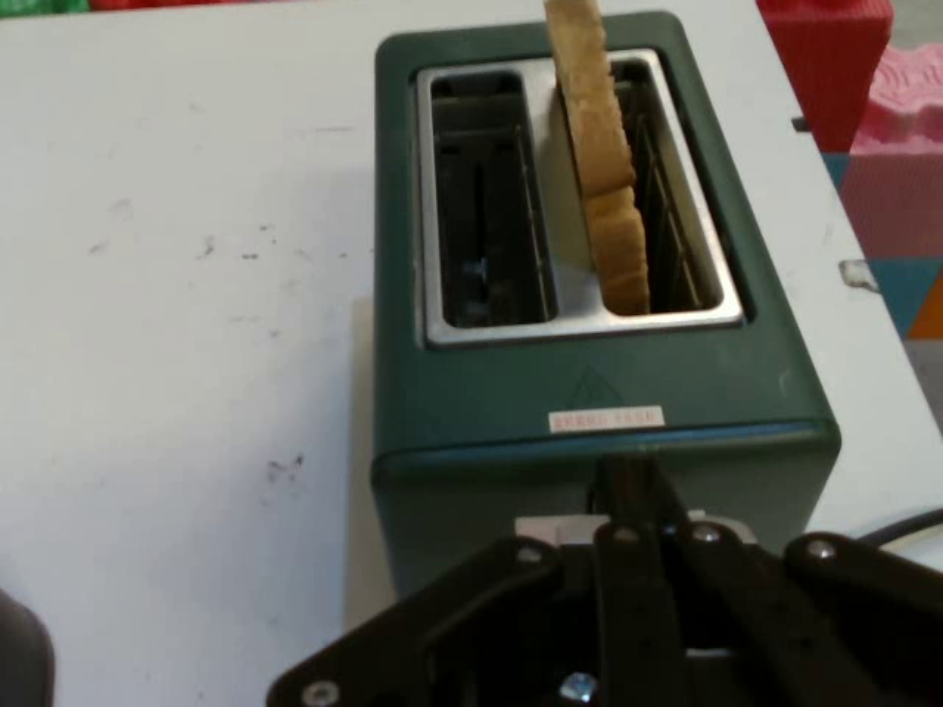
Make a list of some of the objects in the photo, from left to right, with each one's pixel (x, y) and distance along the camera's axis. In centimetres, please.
1. green plastic object: [464, 448]; 23.6 cm
2. green toaster: [504, 373]; 24.9 cm
3. bread slice: [600, 146]; 25.0 cm
4. bread slice: [616, 231]; 26.4 cm
5. pink plastic object: [830, 52]; 82.8 cm
6. pink plastic object: [892, 187]; 94.3 cm

